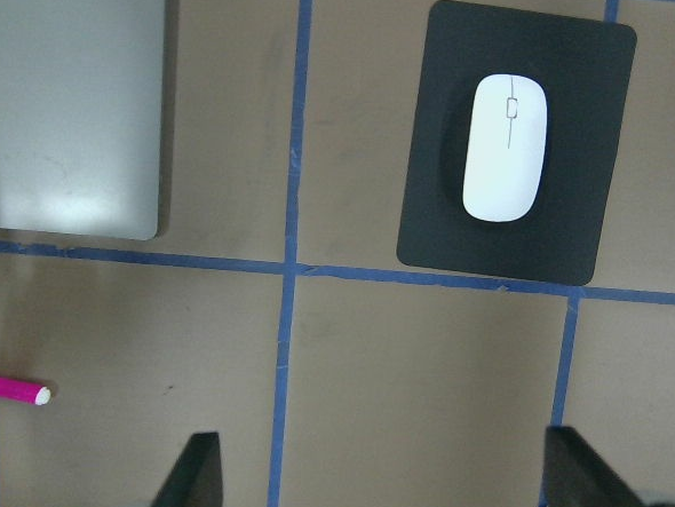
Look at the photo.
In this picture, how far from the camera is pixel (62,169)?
16.4in.
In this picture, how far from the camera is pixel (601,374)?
17.8in.
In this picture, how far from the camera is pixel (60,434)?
18.0in.
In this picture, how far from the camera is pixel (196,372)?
17.7in.
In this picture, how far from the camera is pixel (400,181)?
16.8in.
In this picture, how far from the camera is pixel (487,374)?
17.8in.
